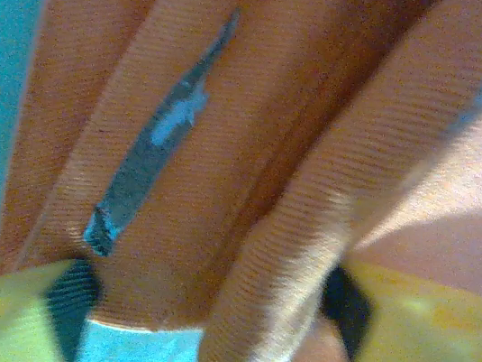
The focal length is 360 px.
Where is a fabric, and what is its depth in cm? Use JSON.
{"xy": [333, 108], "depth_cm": 8.4}
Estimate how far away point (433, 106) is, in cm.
6.7
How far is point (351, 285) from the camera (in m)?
0.08
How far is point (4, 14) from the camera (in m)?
0.07
